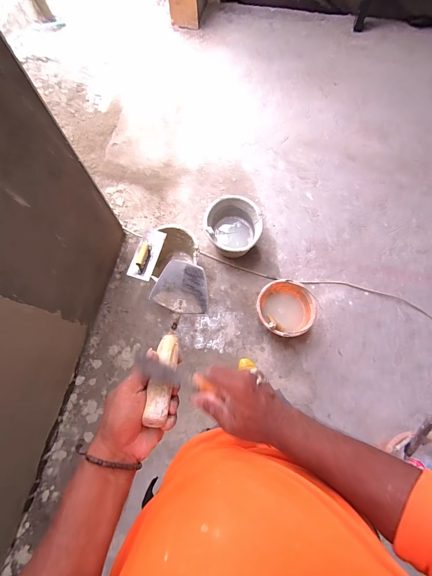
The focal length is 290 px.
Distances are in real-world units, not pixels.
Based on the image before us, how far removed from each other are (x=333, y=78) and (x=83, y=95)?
1.658 metres

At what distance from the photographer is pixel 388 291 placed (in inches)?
54.85

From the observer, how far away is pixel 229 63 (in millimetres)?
1952

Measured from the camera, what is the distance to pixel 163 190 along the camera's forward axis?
5.362 feet

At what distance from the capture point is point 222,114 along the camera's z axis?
1.810 m

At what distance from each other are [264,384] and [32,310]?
0.920m

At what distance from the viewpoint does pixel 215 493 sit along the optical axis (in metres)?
0.316

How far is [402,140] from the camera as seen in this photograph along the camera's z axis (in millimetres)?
1750

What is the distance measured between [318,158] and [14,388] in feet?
5.964

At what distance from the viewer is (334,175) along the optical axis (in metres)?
1.642

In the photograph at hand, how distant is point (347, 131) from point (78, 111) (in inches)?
67.50

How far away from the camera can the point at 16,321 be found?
951mm

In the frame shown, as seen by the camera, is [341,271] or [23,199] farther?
[341,271]

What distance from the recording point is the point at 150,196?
1618mm

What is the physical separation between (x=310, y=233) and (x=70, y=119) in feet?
5.422

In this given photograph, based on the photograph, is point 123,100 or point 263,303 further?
point 123,100

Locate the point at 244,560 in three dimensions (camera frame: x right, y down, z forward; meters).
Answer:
(0.023, 0.215, 0.229)

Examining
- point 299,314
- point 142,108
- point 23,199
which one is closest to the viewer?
point 23,199

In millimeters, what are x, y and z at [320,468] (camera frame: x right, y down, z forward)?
(128, 221, 355)

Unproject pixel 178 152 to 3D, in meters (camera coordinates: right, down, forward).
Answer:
(-0.226, -0.809, 1.728)

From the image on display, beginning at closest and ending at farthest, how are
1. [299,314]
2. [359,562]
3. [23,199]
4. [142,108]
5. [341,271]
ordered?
[359,562] → [23,199] → [299,314] → [341,271] → [142,108]

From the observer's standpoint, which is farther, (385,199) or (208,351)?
(385,199)

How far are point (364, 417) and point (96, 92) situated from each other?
243.4cm
